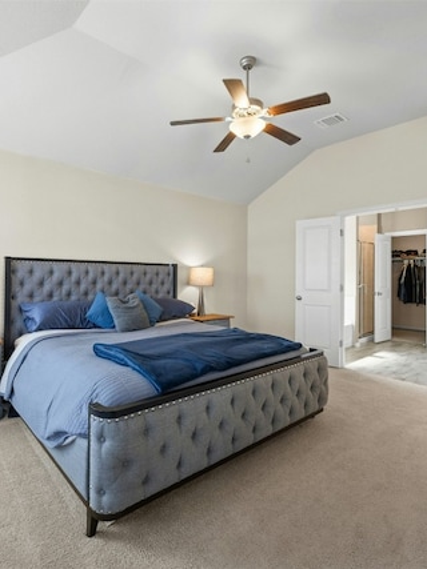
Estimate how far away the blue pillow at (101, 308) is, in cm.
349.0
